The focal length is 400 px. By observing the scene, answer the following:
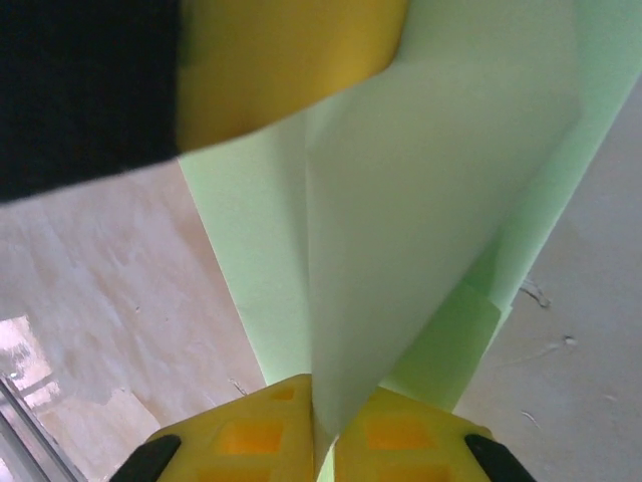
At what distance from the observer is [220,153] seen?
0.104m

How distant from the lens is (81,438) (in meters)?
0.192

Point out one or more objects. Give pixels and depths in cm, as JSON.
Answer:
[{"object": "paper", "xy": [441, 201], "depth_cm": 7.6}]

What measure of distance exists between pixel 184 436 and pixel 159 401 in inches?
3.67

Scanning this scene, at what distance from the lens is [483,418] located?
7.9 centimetres

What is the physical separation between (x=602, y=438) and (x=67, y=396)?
0.709 ft

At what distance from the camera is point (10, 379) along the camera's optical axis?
23.3 centimetres

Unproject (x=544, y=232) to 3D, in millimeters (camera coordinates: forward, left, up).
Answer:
(67, -38, 2)

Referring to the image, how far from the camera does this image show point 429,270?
80 millimetres

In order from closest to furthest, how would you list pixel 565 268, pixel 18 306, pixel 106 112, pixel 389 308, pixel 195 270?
1. pixel 106 112
2. pixel 565 268
3. pixel 389 308
4. pixel 195 270
5. pixel 18 306

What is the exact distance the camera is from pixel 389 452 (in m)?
0.060

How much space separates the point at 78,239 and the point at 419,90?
14.3 cm

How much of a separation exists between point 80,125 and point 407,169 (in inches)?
2.49

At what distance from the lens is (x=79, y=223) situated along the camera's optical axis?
0.152m

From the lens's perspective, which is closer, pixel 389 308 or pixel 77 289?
pixel 389 308

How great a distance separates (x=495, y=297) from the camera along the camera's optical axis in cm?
7.3

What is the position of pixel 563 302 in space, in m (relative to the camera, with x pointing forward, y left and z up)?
(0.067, -0.042, -0.010)

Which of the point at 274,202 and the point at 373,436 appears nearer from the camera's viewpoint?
the point at 373,436
